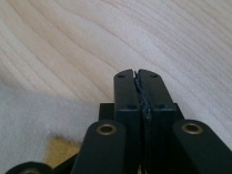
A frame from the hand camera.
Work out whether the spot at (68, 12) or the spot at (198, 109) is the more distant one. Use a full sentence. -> Of the spot at (68, 12) and the spot at (198, 109), the more distant from the viewpoint is the spot at (68, 12).
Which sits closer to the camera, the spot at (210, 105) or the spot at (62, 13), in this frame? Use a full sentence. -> Of the spot at (210, 105) and the spot at (62, 13), the camera is closer to the spot at (210, 105).
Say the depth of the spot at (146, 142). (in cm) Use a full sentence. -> The camera sees the spot at (146, 142) at a depth of 7.9 cm.
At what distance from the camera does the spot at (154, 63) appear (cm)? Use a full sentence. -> The spot at (154, 63) lies at roughly 13.0 cm from the camera.
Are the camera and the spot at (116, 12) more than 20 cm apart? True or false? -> False
